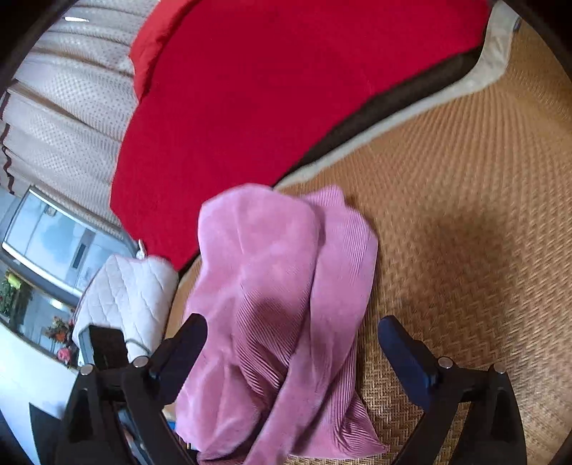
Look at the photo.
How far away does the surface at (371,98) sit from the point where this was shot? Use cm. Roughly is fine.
31 cm.

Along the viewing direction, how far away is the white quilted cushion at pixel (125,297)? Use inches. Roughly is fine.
31 in.

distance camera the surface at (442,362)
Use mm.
62 mm.

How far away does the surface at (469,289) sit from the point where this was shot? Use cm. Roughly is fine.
13 cm.

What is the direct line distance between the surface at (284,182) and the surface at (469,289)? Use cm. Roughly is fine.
40 cm.

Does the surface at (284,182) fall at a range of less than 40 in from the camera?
Yes.

